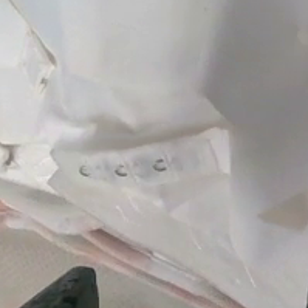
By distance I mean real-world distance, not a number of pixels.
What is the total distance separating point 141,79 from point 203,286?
3.83 inches

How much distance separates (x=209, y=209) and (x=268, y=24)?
0.061 m

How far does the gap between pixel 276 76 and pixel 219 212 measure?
4.8 cm

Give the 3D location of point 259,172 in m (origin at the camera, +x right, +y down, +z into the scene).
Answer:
(0.030, 0.005, 0.186)

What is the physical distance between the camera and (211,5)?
161mm

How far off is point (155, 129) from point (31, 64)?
0.064 metres

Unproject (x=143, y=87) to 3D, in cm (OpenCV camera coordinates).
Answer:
(-0.2, -1.7, 18.1)

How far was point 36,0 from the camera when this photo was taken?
18.9cm

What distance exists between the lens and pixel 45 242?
319 millimetres

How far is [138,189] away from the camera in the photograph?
0.201 metres

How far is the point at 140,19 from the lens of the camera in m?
0.169

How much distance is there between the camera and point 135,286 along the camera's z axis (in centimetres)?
30.3

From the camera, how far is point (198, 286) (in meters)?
0.248

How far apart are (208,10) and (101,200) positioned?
0.078 meters

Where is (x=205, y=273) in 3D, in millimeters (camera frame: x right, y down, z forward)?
(18, 40, 223)

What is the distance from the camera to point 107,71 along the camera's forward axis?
0.603 ft

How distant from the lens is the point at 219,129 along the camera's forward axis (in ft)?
0.593

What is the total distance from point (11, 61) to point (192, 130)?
0.275ft
